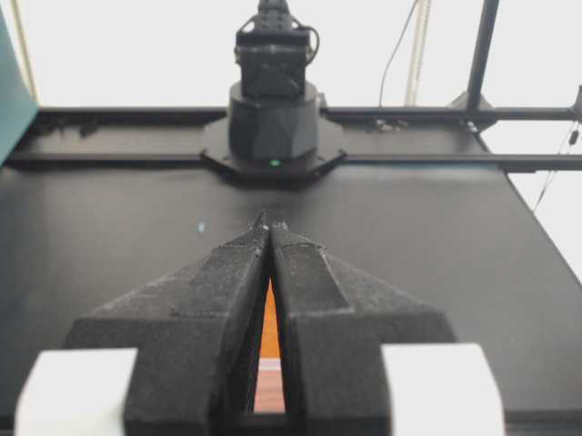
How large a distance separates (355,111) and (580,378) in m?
0.603

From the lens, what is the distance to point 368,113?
0.985 m

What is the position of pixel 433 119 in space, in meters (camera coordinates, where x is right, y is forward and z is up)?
(0.261, 0.987, 0.162)

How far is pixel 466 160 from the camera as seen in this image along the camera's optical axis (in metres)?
0.834

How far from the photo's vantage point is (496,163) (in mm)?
837

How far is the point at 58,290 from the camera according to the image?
0.572m

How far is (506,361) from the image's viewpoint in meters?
0.501

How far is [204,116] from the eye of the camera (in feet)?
3.188

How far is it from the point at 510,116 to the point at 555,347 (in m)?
0.569

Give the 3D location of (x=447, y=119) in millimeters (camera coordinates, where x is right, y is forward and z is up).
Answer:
(286, 988, 162)

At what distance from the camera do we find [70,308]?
21.56 inches

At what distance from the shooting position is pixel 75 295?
0.565 metres

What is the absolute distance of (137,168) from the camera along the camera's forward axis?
2.660 ft

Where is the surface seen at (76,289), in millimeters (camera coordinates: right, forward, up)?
(-202, 574, -74)
